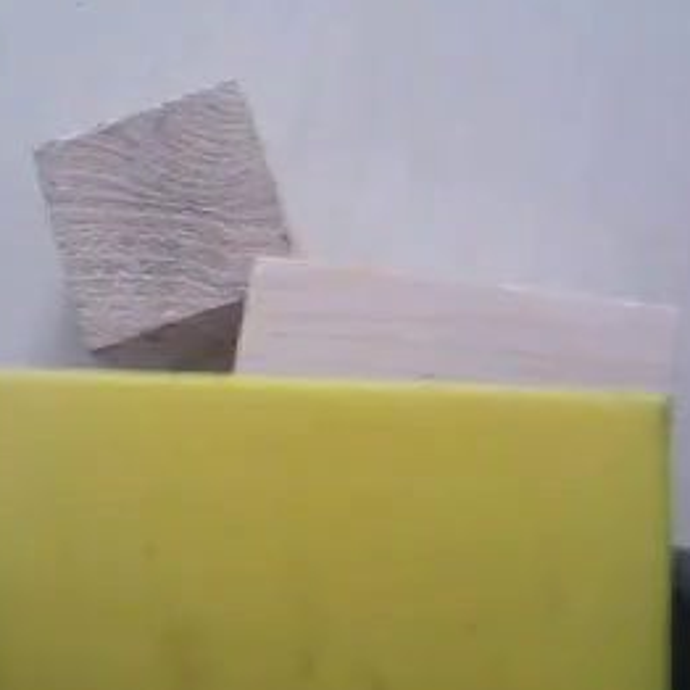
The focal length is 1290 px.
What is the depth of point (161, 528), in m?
0.096
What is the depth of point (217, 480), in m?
0.097
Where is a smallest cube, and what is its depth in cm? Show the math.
Position in the image: (164, 198)
Edges: (66, 270), (281, 209)
Span in the image = sqrt((281 - 66)^2 + (270 - 209)^2) = 223 px
Real span: about 4.8 cm
Distance = focal length * real span / span in the image = 1290 * 4.8 / 223 = 27.8 cm
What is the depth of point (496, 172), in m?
0.327
